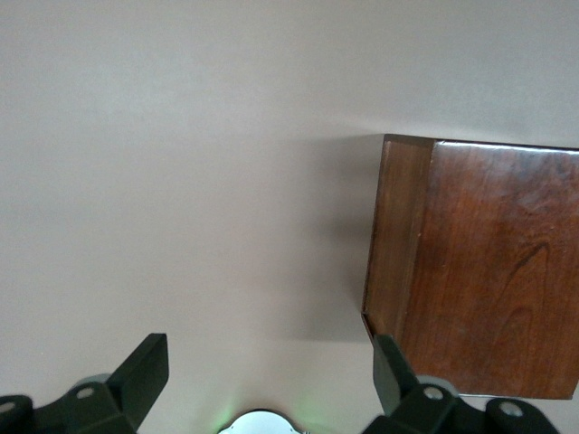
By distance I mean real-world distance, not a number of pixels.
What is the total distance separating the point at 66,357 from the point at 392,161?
0.730m

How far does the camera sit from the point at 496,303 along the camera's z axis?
45.0cm

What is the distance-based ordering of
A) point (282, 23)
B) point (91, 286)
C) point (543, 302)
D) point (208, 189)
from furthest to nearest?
point (91, 286), point (208, 189), point (282, 23), point (543, 302)

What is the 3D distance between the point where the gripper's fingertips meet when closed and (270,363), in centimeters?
59.4

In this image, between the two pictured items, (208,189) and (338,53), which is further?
(208,189)

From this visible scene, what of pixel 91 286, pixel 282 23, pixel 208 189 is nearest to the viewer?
pixel 282 23

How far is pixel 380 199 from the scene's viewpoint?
61.0cm

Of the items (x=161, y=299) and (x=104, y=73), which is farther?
(x=161, y=299)

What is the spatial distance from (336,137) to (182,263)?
0.361 meters

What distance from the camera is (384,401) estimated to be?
13.2 cm

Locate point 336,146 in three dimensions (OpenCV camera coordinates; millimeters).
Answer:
(77, -127, 603)

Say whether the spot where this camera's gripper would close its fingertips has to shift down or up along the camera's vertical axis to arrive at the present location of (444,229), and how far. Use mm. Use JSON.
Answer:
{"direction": "up", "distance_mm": 52}

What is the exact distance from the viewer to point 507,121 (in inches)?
23.47

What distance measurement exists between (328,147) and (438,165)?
0.234m

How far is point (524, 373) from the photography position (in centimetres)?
47.9

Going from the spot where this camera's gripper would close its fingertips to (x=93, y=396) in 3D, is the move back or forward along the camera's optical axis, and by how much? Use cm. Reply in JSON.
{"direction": "back", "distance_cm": 6.2}

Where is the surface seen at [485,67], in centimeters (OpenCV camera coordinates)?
(31.9, -25.4, 57.4)

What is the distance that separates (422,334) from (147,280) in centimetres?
49.1

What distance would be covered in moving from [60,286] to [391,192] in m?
0.629

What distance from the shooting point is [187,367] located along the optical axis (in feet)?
2.335

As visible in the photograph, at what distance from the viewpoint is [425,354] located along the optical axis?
0.468 metres

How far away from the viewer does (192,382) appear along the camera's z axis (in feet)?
2.367

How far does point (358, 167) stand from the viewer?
61.3cm

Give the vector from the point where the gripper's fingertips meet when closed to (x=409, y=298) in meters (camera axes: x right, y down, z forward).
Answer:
(0.160, 0.038, 0.283)

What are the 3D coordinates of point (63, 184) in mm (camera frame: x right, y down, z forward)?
(-402, -63, 611)

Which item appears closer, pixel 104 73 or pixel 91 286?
pixel 104 73

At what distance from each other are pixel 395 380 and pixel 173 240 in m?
0.583
